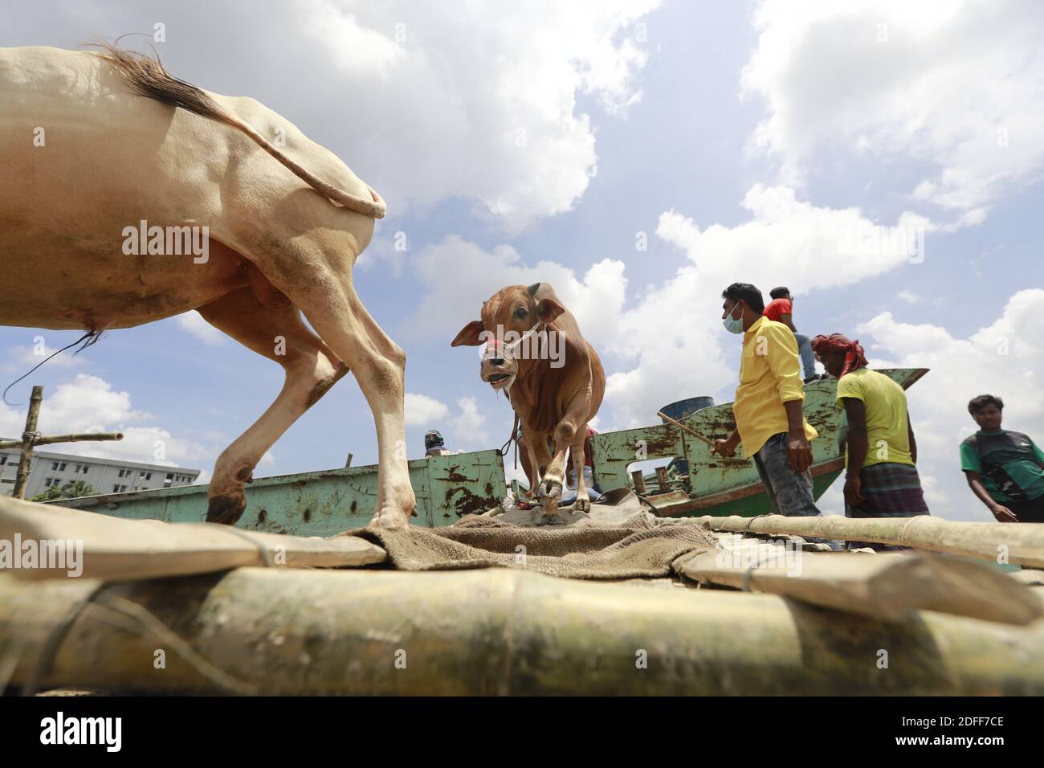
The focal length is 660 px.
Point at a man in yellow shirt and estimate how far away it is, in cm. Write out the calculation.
Position in the image: (768, 402)
Endpoints: (745, 283), (792, 513)
Size in the image = √((792 - 745)² + (513 - 283)²) = 235 px
Real size ≈ 130.2 cm
Depth = focal length · real size / size in the image = 660 · 130.2 / 235 = 365.7 cm
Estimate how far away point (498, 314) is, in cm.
443.9
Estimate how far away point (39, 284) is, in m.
2.615
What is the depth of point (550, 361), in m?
4.594
